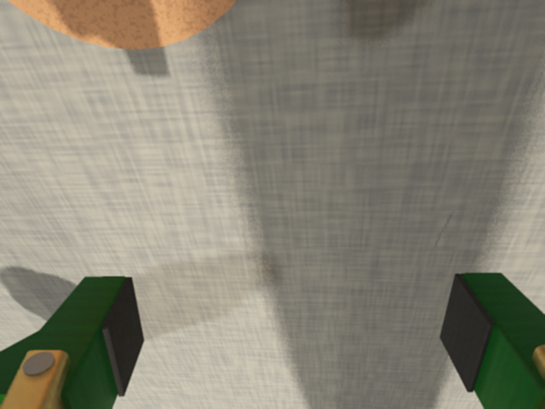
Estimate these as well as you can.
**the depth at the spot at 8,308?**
252 millimeters.

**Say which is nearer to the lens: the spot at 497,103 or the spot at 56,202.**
The spot at 497,103.

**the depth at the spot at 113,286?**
87 millimeters.

